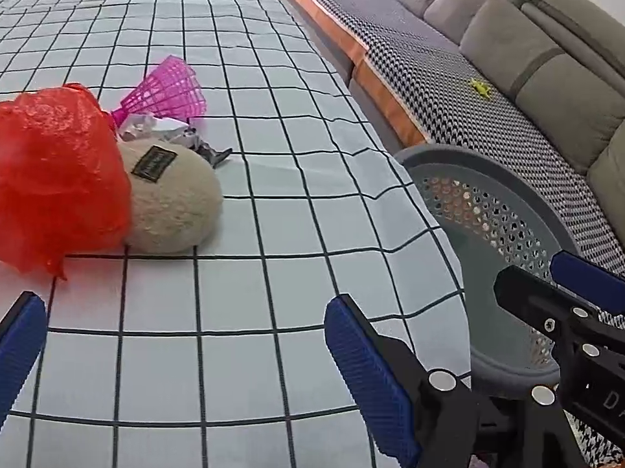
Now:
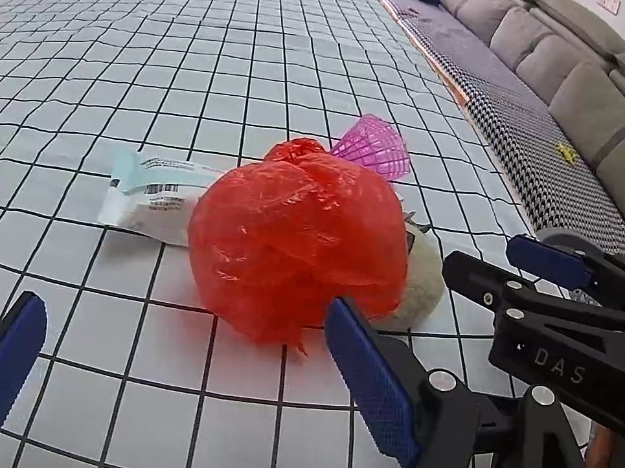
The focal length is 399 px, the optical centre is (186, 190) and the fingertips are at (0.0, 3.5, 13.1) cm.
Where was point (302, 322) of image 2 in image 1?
[61, 250]
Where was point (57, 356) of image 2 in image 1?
out of view
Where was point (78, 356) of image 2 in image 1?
out of view
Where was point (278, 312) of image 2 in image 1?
[31, 242]
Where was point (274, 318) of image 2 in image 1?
[29, 249]
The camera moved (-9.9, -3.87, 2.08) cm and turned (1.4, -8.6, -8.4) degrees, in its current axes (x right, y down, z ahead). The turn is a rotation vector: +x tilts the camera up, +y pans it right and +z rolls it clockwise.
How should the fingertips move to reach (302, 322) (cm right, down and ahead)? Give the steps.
Match in image 1: (61, 250)
Lens distortion: too large to triangulate
Depth by eye ≈ 17.1 cm
Right of the camera ≈ 5.3 cm
Down from the camera ≈ 6.0 cm
From the fingertips = (right, down, depth) − fingertips = (5.3, 6.0, 17.1) − (0.0, 3.5, 13.1) = (5.3, 2.5, 4.0) cm
If I closed now, would that point be between the fingertips? no
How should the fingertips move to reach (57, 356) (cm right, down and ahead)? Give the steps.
Match in image 1: out of view, so can't triangulate
Depth by eye ≈ 18.6 cm
Right of the camera ≈ -6.7 cm
Down from the camera ≈ 8.6 cm
From the fingertips = (right, down, depth) − fingertips = (-6.7, 8.6, 18.6) − (0.0, 3.5, 13.1) = (-6.7, 5.1, 5.5) cm
If I closed now, would that point be between the fingertips? no
